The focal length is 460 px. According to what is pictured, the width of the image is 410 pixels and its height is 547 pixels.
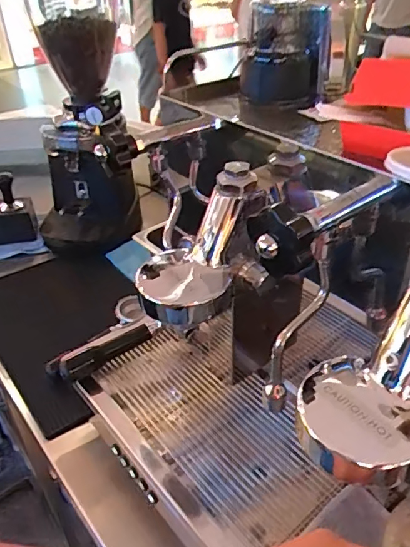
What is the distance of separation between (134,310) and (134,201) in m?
0.360

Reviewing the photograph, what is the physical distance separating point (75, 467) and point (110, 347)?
240 millimetres

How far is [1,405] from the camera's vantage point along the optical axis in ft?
3.872

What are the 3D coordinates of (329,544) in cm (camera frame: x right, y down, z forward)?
(7.9, 17.1, 28.8)

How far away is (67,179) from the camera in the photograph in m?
1.037

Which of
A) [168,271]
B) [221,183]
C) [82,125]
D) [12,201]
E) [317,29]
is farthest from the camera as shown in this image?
[12,201]

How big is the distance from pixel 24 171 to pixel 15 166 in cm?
2.8

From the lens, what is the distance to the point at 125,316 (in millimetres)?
811

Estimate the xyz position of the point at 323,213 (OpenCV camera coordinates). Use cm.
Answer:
(9.8, -5.0, 37.6)

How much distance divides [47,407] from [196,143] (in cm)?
55.8

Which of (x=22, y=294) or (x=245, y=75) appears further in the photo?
(x=22, y=294)

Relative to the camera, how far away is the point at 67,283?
102.5cm

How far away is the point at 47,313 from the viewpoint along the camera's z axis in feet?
3.242

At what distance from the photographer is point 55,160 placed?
3.332 feet

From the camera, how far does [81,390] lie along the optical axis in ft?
1.980

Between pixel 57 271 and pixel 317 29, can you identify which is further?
pixel 57 271

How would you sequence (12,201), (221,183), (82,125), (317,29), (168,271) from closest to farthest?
1. (221,183)
2. (168,271)
3. (317,29)
4. (82,125)
5. (12,201)

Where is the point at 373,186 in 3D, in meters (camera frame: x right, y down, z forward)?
(0.151, -0.078, 0.408)

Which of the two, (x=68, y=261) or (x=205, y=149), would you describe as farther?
(x=68, y=261)

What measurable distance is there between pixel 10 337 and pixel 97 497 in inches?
14.80

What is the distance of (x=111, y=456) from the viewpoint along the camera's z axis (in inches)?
28.32

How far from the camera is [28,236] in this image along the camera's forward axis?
108.4 centimetres

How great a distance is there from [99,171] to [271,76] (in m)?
0.561
